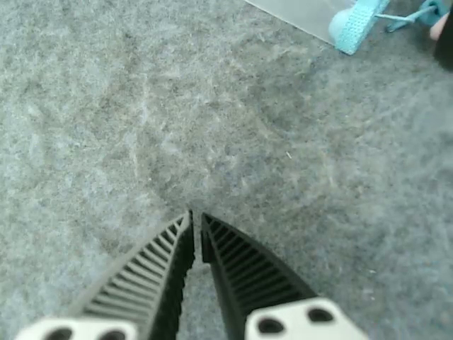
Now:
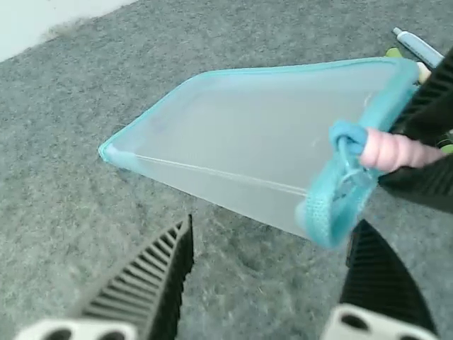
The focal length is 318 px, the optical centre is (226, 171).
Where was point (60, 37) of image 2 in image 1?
out of view
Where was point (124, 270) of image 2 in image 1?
on the gripper
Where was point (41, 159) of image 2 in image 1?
out of view
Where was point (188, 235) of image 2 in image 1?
on the gripper
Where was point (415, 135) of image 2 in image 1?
out of view
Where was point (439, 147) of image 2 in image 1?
out of view
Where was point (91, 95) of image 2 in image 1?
out of view
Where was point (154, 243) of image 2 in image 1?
on the gripper
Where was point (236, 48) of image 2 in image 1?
out of view
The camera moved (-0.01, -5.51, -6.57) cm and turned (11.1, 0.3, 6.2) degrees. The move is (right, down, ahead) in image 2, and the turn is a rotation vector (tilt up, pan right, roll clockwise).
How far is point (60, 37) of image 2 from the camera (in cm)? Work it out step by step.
In image 1: out of view, so can't triangulate
Depth ≈ 36.9 cm
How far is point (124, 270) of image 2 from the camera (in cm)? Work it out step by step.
In image 1: it moves with the camera, so can't triangulate
Depth ≈ 9.3 cm
